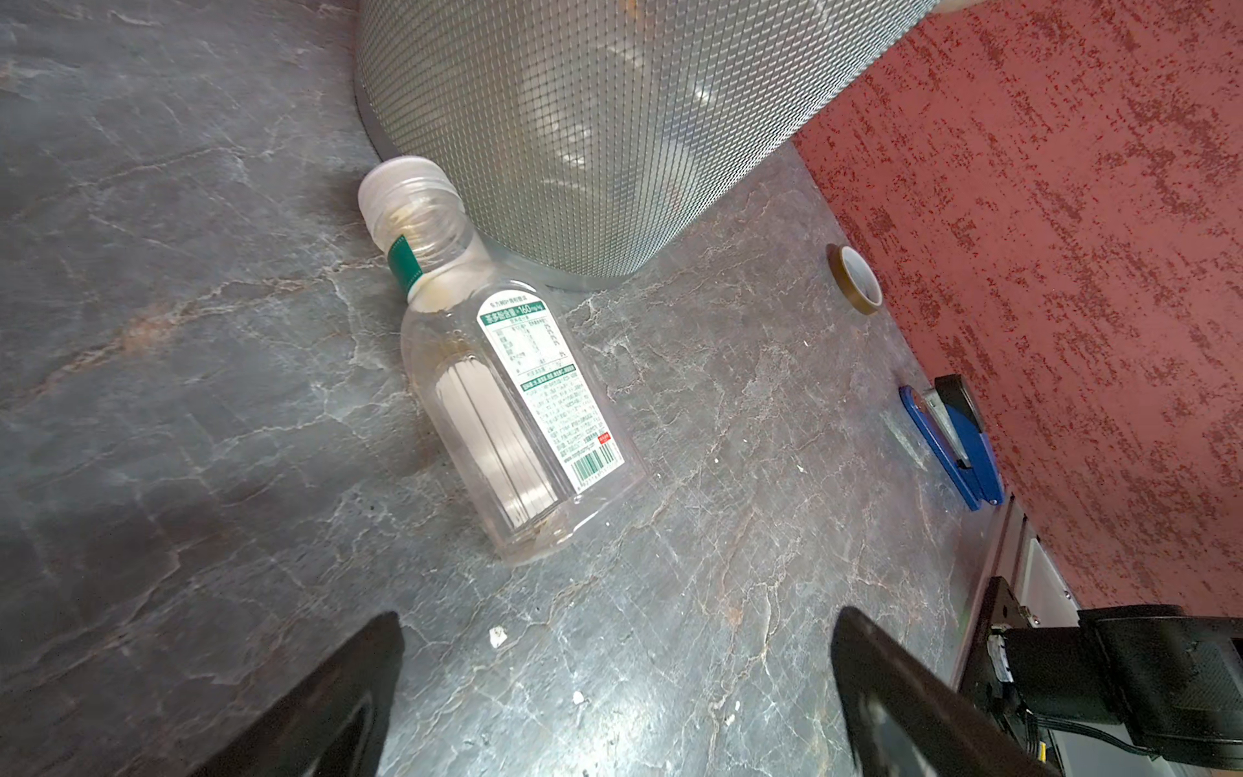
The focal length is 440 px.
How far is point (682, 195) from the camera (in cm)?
22.2
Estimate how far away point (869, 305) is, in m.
0.541
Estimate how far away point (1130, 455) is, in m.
0.523
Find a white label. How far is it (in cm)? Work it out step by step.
Pixel: (515, 319)
Edges: (499, 292), (605, 475)
Apparent size = √((605 - 499)² + (475 - 292)²) = 211 px
Physical size ≈ 7.7 cm
Depth = focal length · physical size / apparent size = 440 · 7.7 / 211 = 16.1 cm
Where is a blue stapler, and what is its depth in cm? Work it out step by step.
Pixel: (942, 411)
Edges: (932, 388), (984, 501)
Apparent size = √((984 - 932)² + (501 - 388)²) = 124 px
Physical size ≈ 13.7 cm
Depth = focal length · physical size / apparent size = 440 · 13.7 / 124 = 48.6 cm
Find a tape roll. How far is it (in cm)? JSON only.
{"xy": [852, 273], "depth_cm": 56.7}
